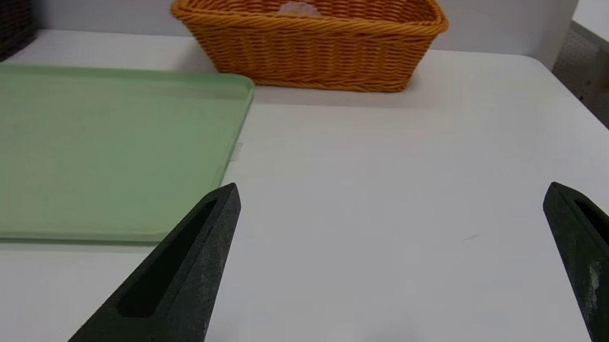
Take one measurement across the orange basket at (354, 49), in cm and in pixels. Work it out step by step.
Physical size ~ 25.3 cm
Opposite edges: (197, 40), (433, 40)
Apparent size = 433 - 197 = 236 px
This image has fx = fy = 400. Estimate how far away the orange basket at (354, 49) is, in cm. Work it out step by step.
Depth = focal length * physical size / apparent size = 400 * 25.3 / 236 = 42.9 cm
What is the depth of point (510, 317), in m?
0.248
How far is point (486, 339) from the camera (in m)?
0.234
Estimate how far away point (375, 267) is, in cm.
27.1
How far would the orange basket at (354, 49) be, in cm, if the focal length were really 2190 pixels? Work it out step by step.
Depth = focal length * physical size / apparent size = 2190 * 25.3 / 236 = 234.8 cm
